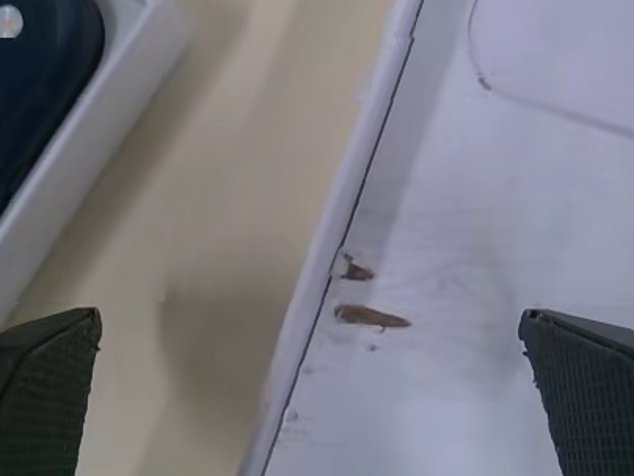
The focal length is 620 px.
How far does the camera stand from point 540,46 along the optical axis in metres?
0.116

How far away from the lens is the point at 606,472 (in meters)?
0.080

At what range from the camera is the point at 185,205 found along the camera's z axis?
4.56 inches

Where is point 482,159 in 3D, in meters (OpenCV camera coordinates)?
(0.029, -0.014, 0.114)

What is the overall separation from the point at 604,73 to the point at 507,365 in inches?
2.14

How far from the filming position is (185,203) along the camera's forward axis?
116 mm

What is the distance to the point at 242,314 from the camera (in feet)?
0.376

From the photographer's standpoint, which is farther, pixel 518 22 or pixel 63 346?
pixel 518 22

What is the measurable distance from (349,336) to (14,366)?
58 millimetres

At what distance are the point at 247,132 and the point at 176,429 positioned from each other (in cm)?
5.7

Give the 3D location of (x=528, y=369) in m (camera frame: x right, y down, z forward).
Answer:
(0.036, 0.023, 0.109)

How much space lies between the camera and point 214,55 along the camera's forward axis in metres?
0.120

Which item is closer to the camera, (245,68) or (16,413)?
(16,413)

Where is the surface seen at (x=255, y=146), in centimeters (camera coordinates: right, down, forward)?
(-1.2, -1.7, 11.8)

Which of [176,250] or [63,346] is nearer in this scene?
[63,346]

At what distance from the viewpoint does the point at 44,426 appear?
2.83 inches

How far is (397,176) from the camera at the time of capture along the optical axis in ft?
0.370

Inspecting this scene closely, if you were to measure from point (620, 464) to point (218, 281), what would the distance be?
70 millimetres

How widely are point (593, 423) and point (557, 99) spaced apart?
58 millimetres

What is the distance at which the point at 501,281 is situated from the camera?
0.111m
